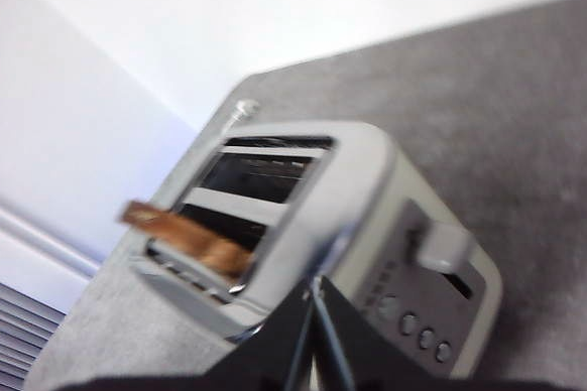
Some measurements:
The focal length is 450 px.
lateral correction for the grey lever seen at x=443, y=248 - Right
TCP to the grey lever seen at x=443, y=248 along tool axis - 10.7 cm
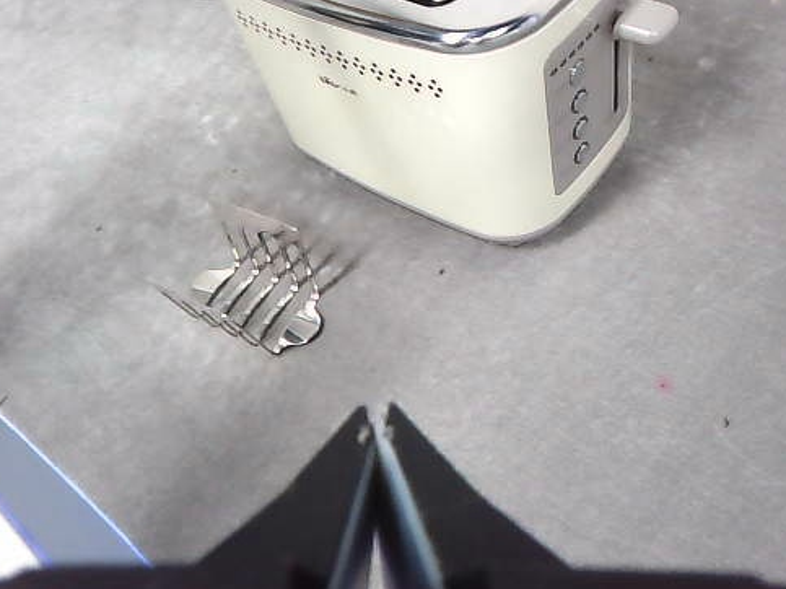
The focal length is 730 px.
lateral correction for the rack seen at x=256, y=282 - Left
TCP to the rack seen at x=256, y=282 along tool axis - 38.6 cm
